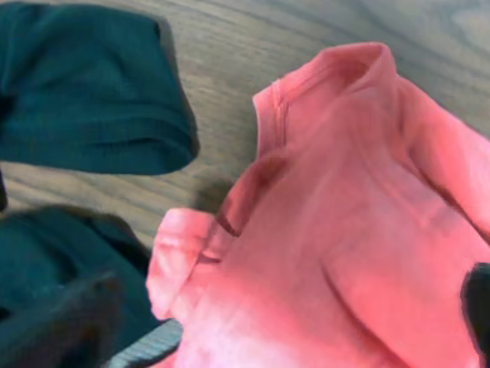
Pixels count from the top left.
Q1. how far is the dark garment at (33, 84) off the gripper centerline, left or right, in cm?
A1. left 15.2 cm

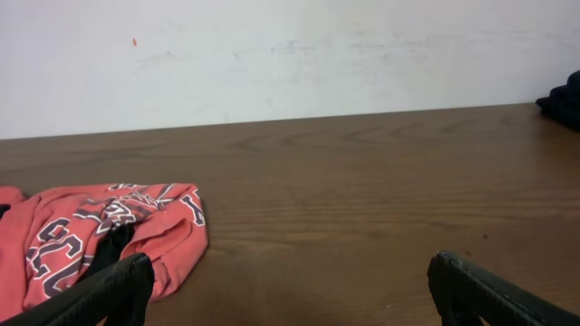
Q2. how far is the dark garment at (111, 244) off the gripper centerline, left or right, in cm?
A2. left 17.3 cm

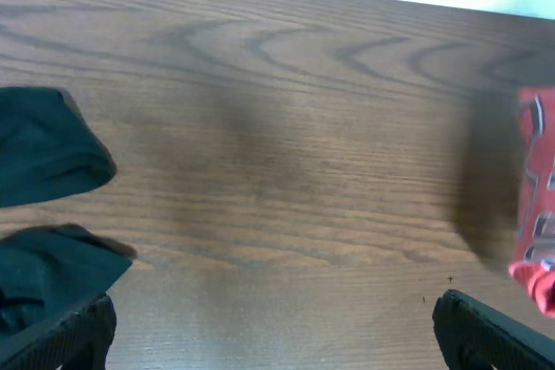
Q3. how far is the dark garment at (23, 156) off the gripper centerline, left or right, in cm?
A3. left 21.5 cm

